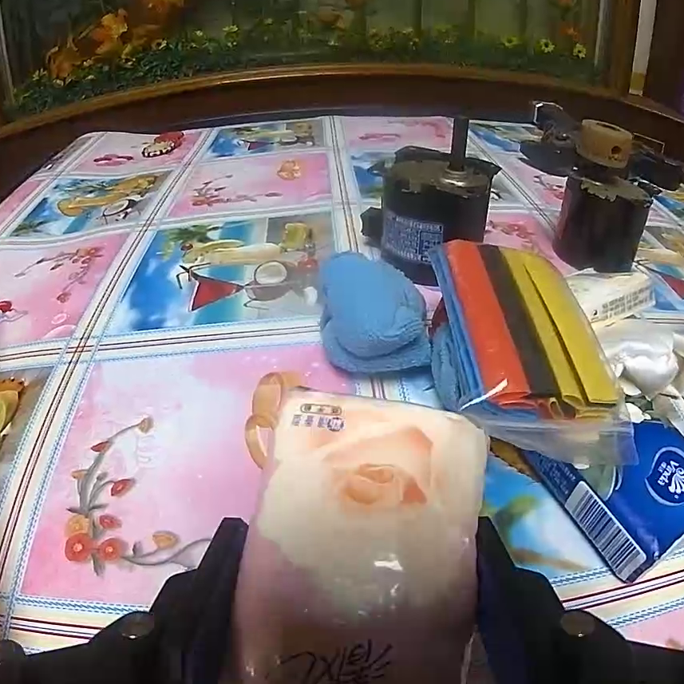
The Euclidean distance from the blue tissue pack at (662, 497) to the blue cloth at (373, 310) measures 0.12 m.
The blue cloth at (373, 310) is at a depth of 0.18 m.
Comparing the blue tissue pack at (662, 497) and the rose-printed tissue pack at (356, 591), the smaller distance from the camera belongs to the rose-printed tissue pack.
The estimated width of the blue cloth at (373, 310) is 0.04 m.
